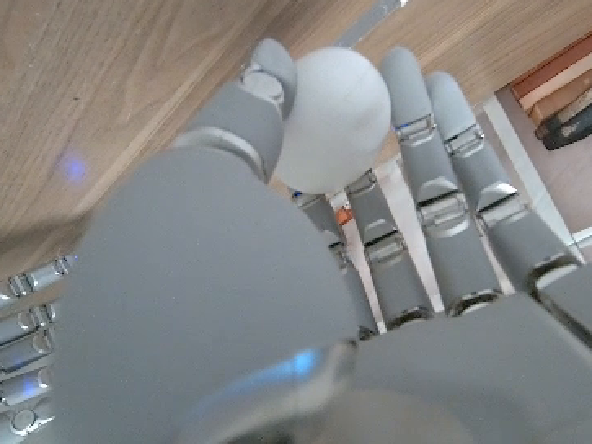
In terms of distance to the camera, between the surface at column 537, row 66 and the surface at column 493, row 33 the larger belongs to the surface at column 537, row 66.
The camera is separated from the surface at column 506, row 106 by 42.2 centimetres.
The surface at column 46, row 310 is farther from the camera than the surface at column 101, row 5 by 14.0 centimetres.
